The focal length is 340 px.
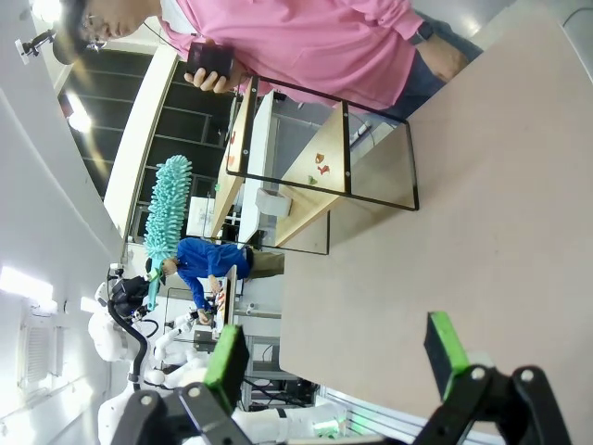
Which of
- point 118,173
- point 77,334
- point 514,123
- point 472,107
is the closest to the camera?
point 514,123

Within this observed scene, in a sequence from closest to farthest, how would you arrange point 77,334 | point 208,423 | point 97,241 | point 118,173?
point 208,423 < point 77,334 < point 97,241 < point 118,173

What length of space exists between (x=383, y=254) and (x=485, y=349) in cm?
32.3

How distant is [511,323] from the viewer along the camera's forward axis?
0.368m

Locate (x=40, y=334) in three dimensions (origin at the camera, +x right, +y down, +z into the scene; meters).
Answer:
(-2.200, 0.890, 2.291)

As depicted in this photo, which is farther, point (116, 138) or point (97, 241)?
point (116, 138)

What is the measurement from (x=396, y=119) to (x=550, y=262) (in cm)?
44.4

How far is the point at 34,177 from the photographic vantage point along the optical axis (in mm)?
1940

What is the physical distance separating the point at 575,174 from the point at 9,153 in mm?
2478

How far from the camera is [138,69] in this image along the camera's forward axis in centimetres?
500.0

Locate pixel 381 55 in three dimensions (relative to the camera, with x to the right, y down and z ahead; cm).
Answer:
(18.7, -36.8, 61.9)

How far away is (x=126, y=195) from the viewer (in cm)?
479.6

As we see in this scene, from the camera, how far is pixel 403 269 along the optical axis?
61.8 cm

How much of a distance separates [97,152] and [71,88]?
146.2cm

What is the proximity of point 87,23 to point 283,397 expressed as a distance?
8.350 feet

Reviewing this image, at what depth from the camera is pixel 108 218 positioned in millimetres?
4036

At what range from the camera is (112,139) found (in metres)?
4.807

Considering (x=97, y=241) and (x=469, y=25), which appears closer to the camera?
(x=469, y=25)

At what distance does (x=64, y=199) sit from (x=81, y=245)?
77.9cm

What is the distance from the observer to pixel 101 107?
4.801 metres

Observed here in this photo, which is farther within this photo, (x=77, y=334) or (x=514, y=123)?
(x=77, y=334)

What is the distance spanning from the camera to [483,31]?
1.254 meters

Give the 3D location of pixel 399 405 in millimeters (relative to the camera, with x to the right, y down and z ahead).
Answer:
(198, 315, 539)
